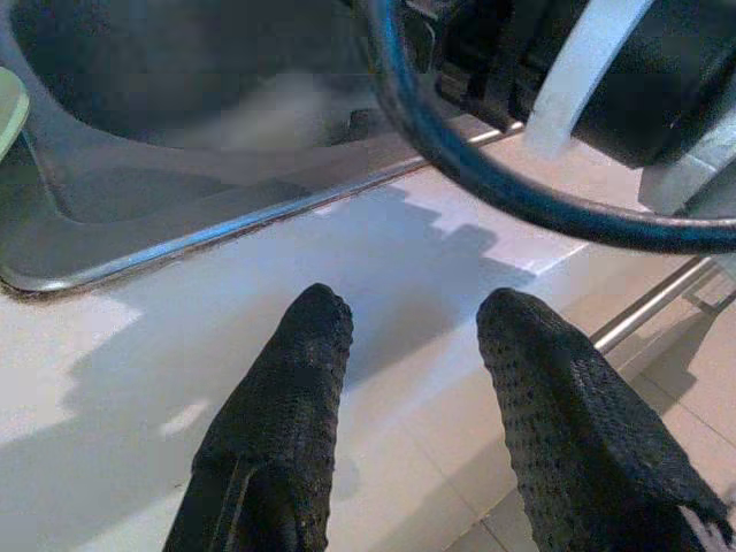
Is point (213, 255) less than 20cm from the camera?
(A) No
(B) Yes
(B) Yes
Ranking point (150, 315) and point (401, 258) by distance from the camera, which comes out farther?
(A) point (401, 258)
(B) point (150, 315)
(A) point (401, 258)
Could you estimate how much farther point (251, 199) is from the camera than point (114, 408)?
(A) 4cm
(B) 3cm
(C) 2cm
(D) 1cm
(A) 4cm
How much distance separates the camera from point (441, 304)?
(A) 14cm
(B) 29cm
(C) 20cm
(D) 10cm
(A) 14cm
